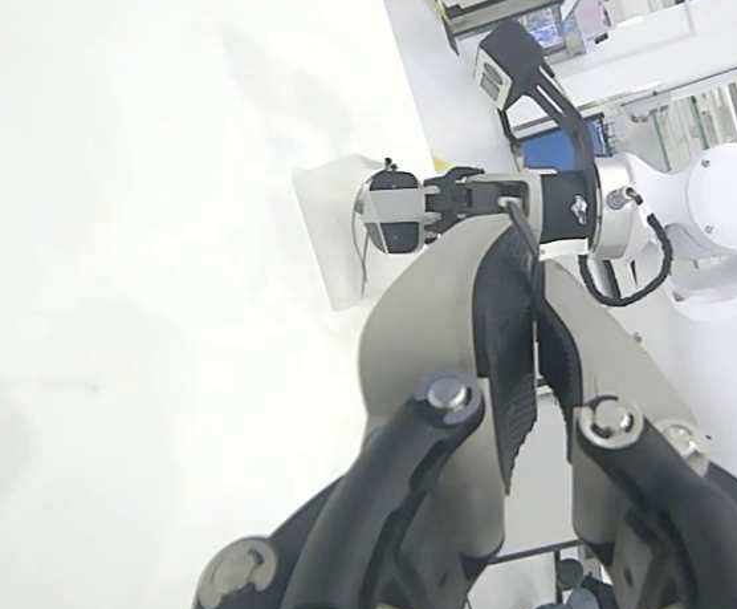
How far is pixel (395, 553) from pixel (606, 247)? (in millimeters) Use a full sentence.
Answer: From pixel (395, 553) to pixel (606, 247) it is 325 millimetres.
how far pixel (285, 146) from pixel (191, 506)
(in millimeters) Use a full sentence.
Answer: From pixel (285, 146) to pixel (191, 506) it is 243 millimetres.
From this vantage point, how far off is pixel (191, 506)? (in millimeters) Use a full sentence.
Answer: From the lens, pixel (191, 506) is about 271 millimetres away.
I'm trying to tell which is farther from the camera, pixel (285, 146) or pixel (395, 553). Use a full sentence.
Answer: For pixel (285, 146) versus pixel (395, 553), the deeper object is pixel (285, 146).
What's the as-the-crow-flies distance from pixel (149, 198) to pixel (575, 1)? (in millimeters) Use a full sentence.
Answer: A straight line from pixel (149, 198) to pixel (575, 1) would be 4047 millimetres long.
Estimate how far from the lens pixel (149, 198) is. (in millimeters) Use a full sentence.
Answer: Pixel (149, 198) appears at a camera distance of 295 millimetres.
